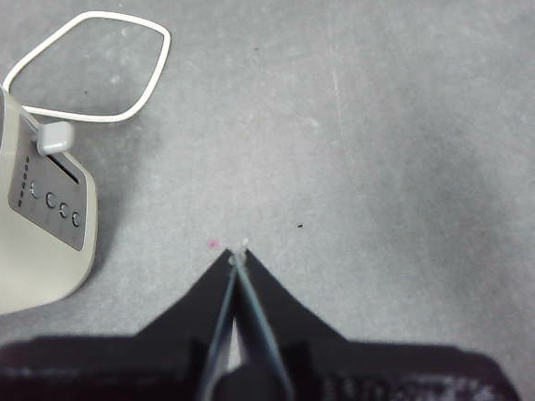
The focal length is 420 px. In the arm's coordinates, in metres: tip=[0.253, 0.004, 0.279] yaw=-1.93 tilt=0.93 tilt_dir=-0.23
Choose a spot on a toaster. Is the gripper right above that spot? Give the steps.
Toaster: at (18, 202)
Where the gripper would land: (295, 367)
Offset right in the picture ≈ -0.184 m
Offset up in the picture ≈ 0.093 m
Picture right, in the arm's axes = (cos(yaw), sin(yaw)) = (cos(-1.93), sin(-1.93)) = (-0.352, -0.936)
Picture up, in the arm's axes = (-sin(yaw), cos(yaw)) = (0.936, -0.352)
Move = offset right × picture right + offset up × picture up = -0.184 × (-0.352, -0.936) + 0.093 × (0.936, -0.352) = (0.152, 0.139) m
Goal = tip + move = (0.253, 0.004) + (0.152, 0.139) = (0.405, 0.143) m
Length of the move = √(0.152² + 0.139²) = 0.206 m
Lined up (within 0.02 m)? 0.206 ≥ 0.02, so no
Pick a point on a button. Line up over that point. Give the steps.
Button: at (51, 200)
Where the gripper would land: (295, 367)
Offset right in the picture ≈ -0.185 m
Offset up in the picture ≈ 0.114 m
Picture right, in the arm's axes = (cos(yaw), sin(yaw)) = (cos(-1.93), sin(-1.93)) = (-0.352, -0.936)
Picture up, in the arm's axes = (-sin(yaw), cos(yaw)) = (0.936, -0.352)
Move = offset right × picture right + offset up × picture up = -0.185 × (-0.352, -0.936) + 0.114 × (0.936, -0.352) = (0.172, 0.133) m
Goal = tip + move = (0.253, 0.004) + (0.172, 0.133) = (0.425, 0.137) m
Length of the move = √(0.172² + 0.133²) = 0.217 m
Lined up to begin with (within 0.02 m)? 0.217 ≥ 0.02, so no
